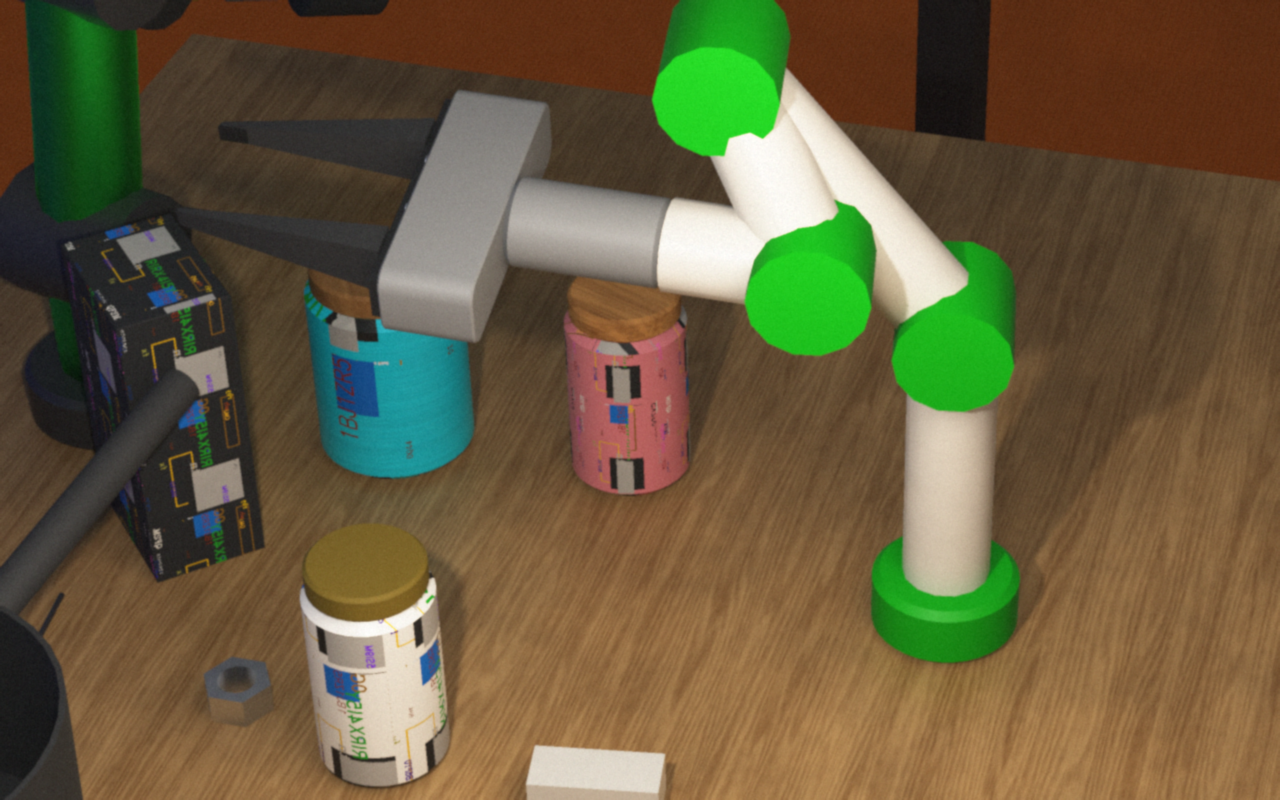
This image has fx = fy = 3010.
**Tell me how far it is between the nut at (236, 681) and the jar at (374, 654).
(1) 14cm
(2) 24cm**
1

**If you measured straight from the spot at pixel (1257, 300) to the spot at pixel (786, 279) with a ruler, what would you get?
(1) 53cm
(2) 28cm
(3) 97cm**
1

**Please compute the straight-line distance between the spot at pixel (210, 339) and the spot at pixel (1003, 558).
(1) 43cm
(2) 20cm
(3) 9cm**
1

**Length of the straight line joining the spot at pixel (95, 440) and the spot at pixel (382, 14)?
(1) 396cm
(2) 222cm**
2

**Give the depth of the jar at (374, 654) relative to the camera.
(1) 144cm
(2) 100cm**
1

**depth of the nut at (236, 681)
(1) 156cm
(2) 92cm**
1

